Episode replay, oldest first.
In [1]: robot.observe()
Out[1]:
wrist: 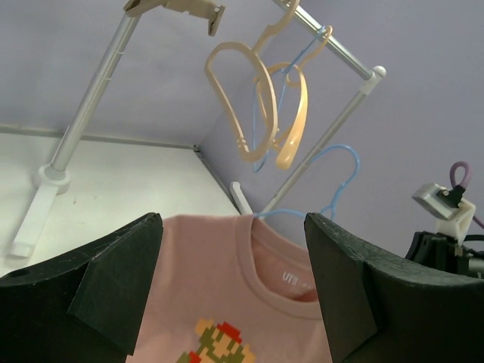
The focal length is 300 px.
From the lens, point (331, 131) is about 0.711 m away.
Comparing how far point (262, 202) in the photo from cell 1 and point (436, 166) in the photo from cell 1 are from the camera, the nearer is point (436, 166) in the photo from cell 1.
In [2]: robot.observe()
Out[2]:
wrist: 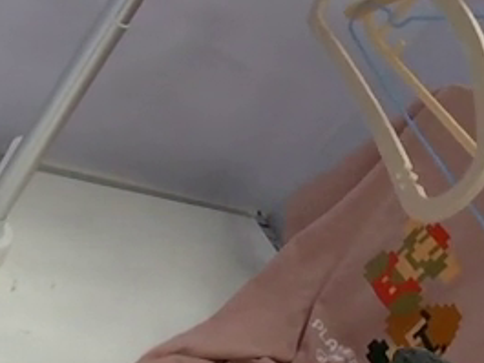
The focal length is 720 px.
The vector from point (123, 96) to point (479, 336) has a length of 0.476 m.
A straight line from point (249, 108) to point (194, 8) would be 0.185 m long.
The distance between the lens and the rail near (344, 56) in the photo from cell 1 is 0.572 m.
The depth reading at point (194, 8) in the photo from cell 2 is 0.824 m.
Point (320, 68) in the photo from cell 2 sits 0.982 m from the camera.
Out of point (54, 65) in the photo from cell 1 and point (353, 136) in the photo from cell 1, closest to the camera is point (54, 65) in the photo from cell 1.
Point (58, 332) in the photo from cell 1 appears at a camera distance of 0.068 m.
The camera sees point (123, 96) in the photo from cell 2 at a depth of 0.856 m.
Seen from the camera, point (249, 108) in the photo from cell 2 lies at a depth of 0.970 m.
